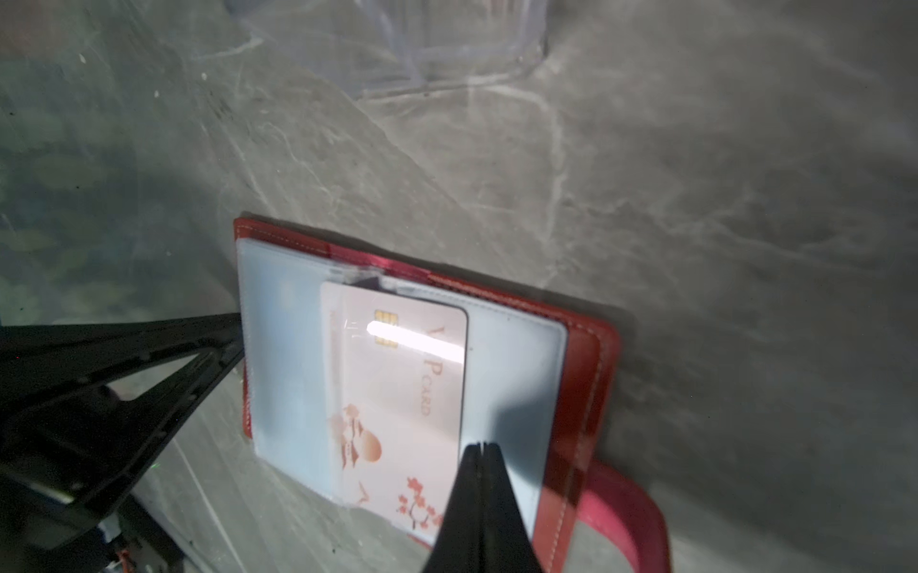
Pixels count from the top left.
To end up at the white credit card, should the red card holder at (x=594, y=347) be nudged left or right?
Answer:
Left.
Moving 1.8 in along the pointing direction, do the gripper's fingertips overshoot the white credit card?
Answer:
Yes.
